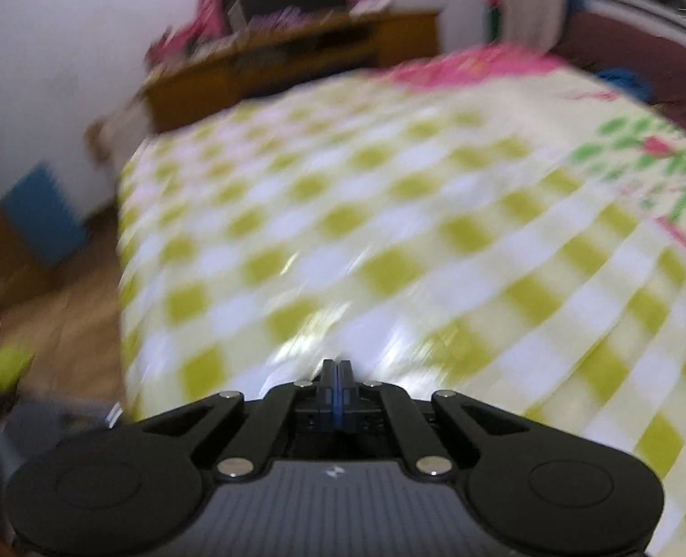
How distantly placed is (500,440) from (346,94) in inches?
33.90

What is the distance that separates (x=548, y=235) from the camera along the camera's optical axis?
36.5 centimetres

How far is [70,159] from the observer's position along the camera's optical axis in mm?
1244

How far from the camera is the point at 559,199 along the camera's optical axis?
40.4cm

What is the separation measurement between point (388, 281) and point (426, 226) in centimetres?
9.4

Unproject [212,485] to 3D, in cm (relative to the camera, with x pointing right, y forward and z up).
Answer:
(-2.4, 5.0, -3.7)

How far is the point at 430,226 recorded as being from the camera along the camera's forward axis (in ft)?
1.29

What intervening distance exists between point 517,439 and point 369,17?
1.55 meters

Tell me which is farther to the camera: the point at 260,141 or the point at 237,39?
the point at 237,39

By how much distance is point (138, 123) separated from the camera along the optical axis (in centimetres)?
131.9

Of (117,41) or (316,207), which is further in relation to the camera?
(117,41)

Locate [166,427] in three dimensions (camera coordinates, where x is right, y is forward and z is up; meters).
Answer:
(-0.042, 0.068, -0.035)

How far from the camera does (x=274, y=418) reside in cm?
7.6

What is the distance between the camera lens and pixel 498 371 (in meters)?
0.27

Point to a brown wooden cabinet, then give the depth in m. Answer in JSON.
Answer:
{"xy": [271, 65], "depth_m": 1.120}

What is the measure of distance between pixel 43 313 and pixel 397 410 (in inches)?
72.57

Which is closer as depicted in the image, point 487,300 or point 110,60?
point 487,300

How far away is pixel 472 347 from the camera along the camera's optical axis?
0.29m
